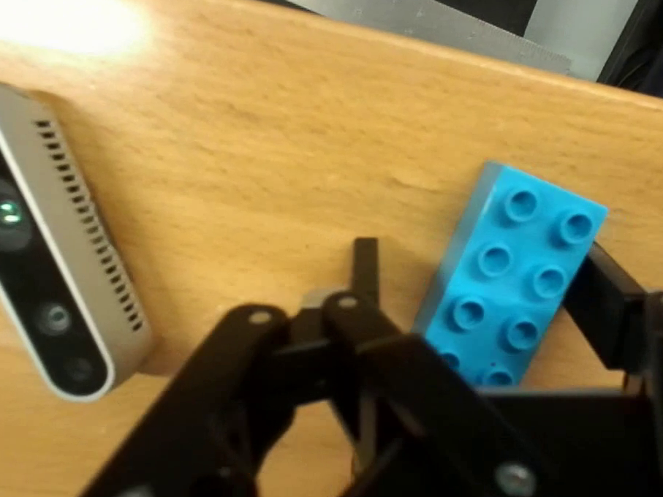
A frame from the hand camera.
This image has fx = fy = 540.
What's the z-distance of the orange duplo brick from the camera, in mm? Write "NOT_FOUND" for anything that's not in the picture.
NOT_FOUND
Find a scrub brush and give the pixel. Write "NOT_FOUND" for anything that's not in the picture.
NOT_FOUND
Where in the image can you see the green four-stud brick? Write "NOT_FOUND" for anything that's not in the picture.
NOT_FOUND
